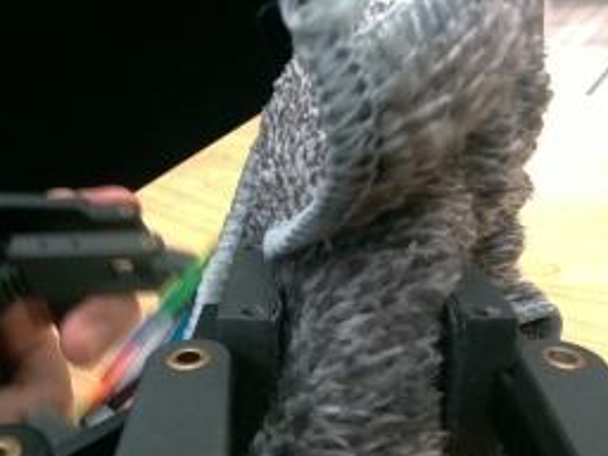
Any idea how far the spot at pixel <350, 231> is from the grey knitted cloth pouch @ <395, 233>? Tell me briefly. Best guess: 0.7 cm.
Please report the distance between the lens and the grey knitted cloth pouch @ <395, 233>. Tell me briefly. Approximately 7.9 cm.
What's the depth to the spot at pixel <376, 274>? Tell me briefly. Close to 7.8 cm.
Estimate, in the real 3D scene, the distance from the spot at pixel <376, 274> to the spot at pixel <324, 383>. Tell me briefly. Best guess: 1.8 cm.
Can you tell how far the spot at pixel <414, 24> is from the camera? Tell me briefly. Depth: 7.1 cm.
